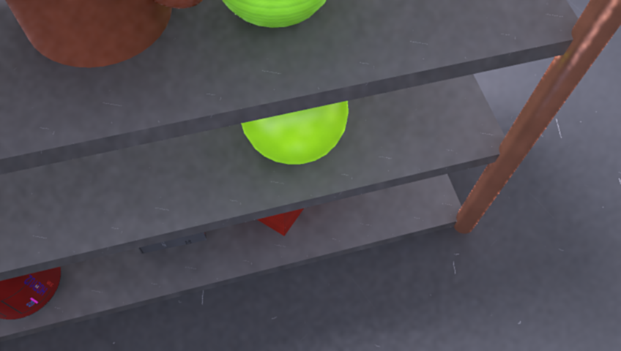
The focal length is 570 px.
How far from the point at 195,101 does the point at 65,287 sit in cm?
31.2

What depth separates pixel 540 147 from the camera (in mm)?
634

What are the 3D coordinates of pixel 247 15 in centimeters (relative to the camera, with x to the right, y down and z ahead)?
(-3.4, -8.6, 30.7)

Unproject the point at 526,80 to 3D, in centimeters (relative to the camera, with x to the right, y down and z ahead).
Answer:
(25.6, -11.3, 67.7)

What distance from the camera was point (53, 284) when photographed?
517 mm

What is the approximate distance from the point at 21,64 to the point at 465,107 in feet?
1.080

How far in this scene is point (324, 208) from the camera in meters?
0.576

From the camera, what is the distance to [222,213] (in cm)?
42.4

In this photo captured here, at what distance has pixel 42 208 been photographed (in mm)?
421

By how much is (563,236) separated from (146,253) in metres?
0.417

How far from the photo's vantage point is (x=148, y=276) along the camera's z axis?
0.537m

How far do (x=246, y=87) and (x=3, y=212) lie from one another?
23.0 cm

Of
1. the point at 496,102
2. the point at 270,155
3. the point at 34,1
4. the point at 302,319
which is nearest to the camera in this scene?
the point at 34,1

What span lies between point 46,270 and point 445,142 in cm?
35.8

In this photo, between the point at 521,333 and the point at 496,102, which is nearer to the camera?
the point at 521,333

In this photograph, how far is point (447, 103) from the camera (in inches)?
18.76

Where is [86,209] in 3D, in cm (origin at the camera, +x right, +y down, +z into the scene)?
(-16.5, 2.5, 42.2)

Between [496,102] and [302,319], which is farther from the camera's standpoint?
[496,102]

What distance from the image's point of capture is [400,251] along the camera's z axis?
57.1 centimetres

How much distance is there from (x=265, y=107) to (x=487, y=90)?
1.410 feet

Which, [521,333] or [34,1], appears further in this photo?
[521,333]

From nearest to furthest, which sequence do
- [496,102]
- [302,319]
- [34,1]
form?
[34,1] < [302,319] < [496,102]

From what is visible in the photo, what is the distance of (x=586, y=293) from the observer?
21.90 inches
